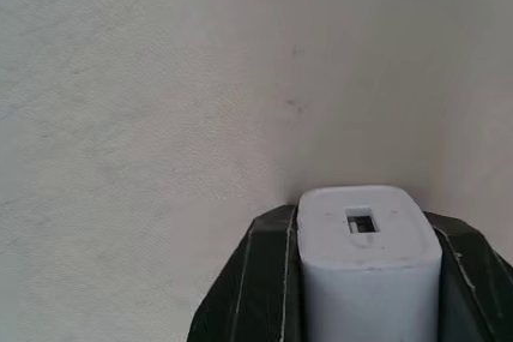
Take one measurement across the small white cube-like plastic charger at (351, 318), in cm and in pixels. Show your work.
True span ≈ 2.1 cm
Edge pixels: (306, 318), (436, 318)
Span in the image = 436 - 306 = 130 px
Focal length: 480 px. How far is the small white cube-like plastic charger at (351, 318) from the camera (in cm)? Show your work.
Depth = focal length × true span / span in the image = 480 × 2.1 / 130 = 7.8 cm
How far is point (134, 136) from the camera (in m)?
0.093
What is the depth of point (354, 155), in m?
0.095
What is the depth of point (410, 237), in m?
0.079
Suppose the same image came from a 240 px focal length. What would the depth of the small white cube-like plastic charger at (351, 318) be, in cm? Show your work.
Depth = focal length × true span / span in the image = 240 × 2.1 / 130 = 3.9 cm
